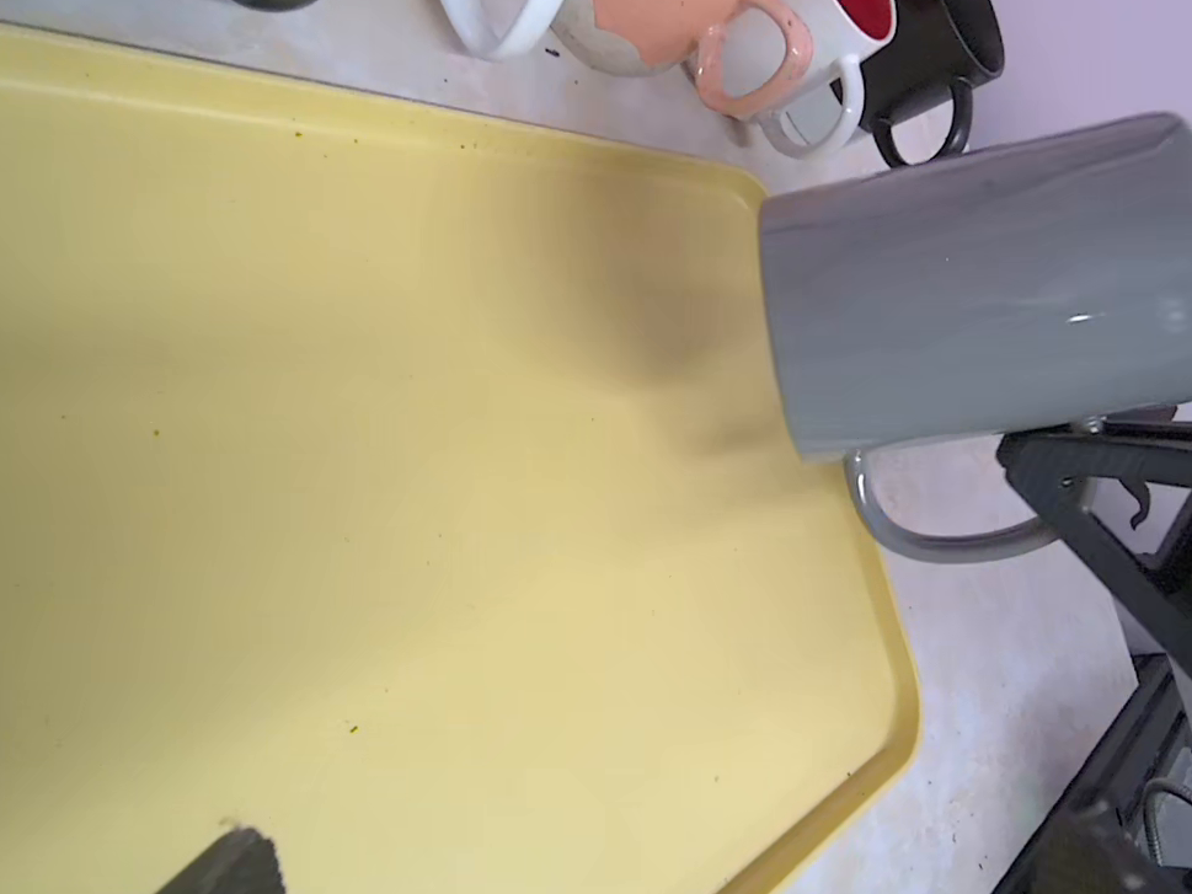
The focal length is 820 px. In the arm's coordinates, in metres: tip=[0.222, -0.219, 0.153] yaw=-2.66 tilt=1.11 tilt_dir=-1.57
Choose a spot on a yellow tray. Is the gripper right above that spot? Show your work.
Yellow tray: pixel (105, 472)
Going straight down, the gripper lands at: (224, 864)
Error right in the image: about -0.044 m
Error up in the image: about 0.076 m
Image right, in the arm's axes = (cos(yaw), sin(yaw)) = (cos(-2.66), sin(-2.66)) = (-0.886, -0.463)
Image up, in the arm's axes = (-sin(yaw), cos(yaw)) = (0.463, -0.886)
Move = error right * image right + error up * image up = -0.044 * (-0.886, -0.463) + 0.076 * (0.463, -0.886) = (0.074, -0.047) m
New position = tip + move = (0.222, -0.219) + (0.074, -0.047) = (0.296, -0.266) m
Length of the move = sqrt(0.074^2 + (-0.047)^2) = 0.088 m
Lined up (within 0.02 m)? 0.088 >= 0.02, so no
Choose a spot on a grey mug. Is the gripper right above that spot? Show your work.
Grey mug: pixel (997, 282)
Going straight down, the gripper lands at: (224, 864)
Error right in the image: about 0.114 m
Error up in the image: about 0.125 m
Image right, in the arm's axes = (cos(yaw), sin(yaw)) = (cos(-2.66), sin(-2.66)) = (-0.886, -0.463)
Image up, in the arm's axes = (-sin(yaw), cos(yaw)) = (0.463, -0.886)
Move = error right * image right + error up * image up = 0.114 * (-0.886, -0.463) + 0.125 * (0.463, -0.886) = (-0.043, -0.164) m
New position = tip + move = (0.222, -0.219) + (-0.043, -0.164) = (0.179, -0.383) m
Length of the move = sqrt((-0.043)^2 + (-0.164)^2) = 0.170 m
Lined up (within 0.02 m)? 0.170 >= 0.02, so no
